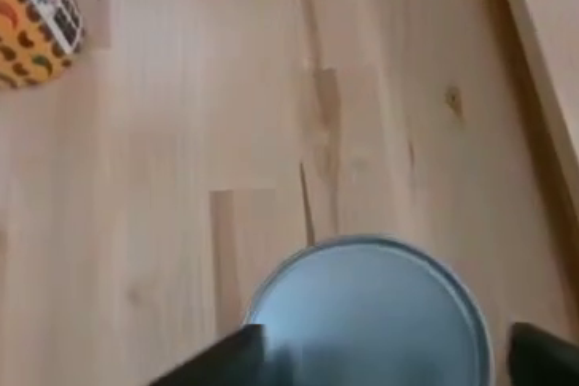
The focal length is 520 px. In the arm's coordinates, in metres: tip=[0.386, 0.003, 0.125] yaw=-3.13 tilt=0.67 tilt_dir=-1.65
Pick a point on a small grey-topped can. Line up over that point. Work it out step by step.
Small grey-topped can: pixel (376, 375)
Where the gripper would land: (379, 371)
Error right in the picture ~ -0.001 m
Error up in the picture ~ -0.001 m
Picture right, in the arm's axes = (cos(yaw), sin(yaw)) = (cos(-3.13), sin(-3.13)) = (-1.000, -0.012)
Picture up, in the arm's axes = (-sin(yaw), cos(yaw)) = (0.012, -1.000)
Move = error right * picture right + error up * picture up = -0.001 * (-1.000, -0.012) + (-0.001) * (0.012, -1.000) = (0.001, 0.001) m
Goal = tip + move = (0.386, 0.003) + (0.001, 0.001) = (0.387, 0.004) m
Length of the move = sqrt(0.001**2 + 0.001**2) = 0.001 m
Lined up to begin with (within 0.02 m)? 0.001 < 0.02, so yes
